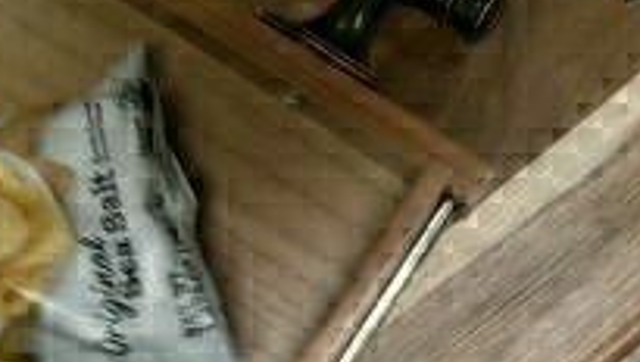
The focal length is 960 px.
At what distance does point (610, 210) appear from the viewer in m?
0.39

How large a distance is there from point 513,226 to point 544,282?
2.6 cm

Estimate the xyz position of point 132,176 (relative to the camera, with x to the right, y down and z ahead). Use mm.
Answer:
(-65, -2, 348)

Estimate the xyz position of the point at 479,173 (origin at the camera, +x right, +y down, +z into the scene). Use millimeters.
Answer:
(49, -2, 295)

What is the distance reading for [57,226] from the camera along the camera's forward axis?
1.148ft

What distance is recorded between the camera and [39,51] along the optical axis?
1.318 feet

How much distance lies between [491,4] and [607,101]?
0.292ft

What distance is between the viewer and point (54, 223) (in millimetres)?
350

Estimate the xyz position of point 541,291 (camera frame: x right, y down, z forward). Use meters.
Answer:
(0.090, 0.045, 0.386)

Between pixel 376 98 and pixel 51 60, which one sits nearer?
pixel 376 98

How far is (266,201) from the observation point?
385mm

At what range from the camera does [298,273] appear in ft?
1.25

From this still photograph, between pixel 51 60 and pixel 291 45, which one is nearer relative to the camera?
pixel 291 45

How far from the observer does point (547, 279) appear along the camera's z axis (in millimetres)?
386

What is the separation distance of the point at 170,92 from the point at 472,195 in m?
0.15

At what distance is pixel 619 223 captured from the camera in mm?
384

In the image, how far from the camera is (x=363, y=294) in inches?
12.37

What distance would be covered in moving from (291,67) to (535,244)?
0.461ft

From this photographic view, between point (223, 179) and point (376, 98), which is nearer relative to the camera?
point (376, 98)

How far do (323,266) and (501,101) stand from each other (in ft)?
0.33

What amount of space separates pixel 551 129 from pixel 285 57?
137 mm
